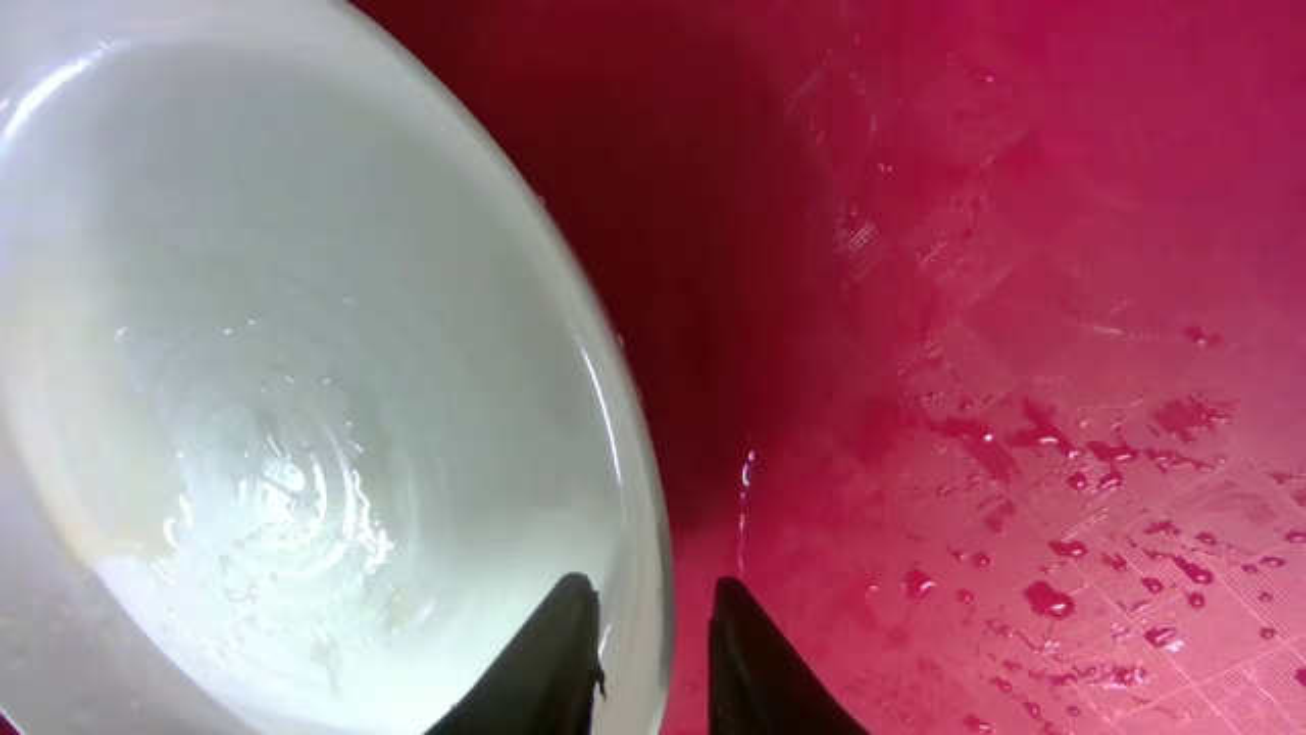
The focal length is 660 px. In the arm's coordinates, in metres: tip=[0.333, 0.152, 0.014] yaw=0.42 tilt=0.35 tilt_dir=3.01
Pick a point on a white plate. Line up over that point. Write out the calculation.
White plate: pixel (323, 442)
Where the gripper would land: (675, 552)
Gap right in the image ≈ -0.072 m
Gap up in the image ≈ 0.010 m
Image right, in the arm's axes = (cos(yaw), sin(yaw)) = (cos(0.42), sin(0.42)) = (0.913, 0.408)
Image up, in the arm's axes = (-sin(yaw), cos(yaw)) = (-0.408, 0.913)
Move = gap right × image right + gap up × image up = -0.072 × (0.913, 0.408) + 0.010 × (-0.408, 0.913) = (-0.070, -0.020) m
New position = tip + move = (0.333, 0.152) + (-0.070, -0.020) = (0.263, 0.132) m
Distance to move = √((-0.070)² + (-0.020)²) = 0.073 m
Lined up to begin with (within 0.02 m)? 0.073 ≥ 0.02, so no
